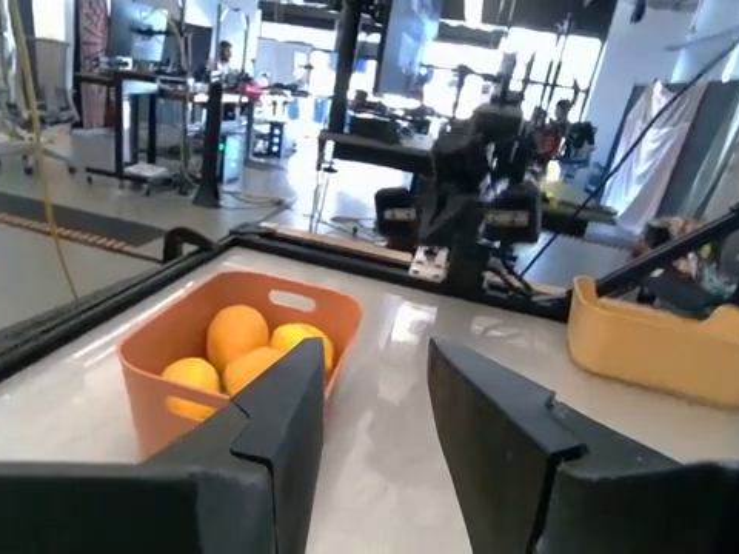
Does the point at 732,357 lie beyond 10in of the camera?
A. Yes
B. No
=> A. Yes
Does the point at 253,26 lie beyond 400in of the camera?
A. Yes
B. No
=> B. No
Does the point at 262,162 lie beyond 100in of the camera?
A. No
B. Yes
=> B. Yes
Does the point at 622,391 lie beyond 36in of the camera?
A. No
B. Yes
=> A. No
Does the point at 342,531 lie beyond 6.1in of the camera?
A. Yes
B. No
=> A. Yes
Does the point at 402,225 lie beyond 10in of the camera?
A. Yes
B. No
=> A. Yes
